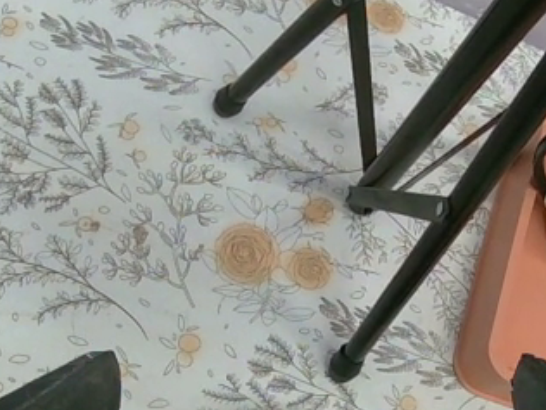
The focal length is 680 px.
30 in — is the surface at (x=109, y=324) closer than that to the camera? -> yes
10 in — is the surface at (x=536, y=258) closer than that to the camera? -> no
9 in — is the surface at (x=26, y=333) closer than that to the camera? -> no
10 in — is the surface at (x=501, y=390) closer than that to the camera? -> no
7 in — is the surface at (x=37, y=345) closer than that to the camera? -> no
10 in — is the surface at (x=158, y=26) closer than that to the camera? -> no
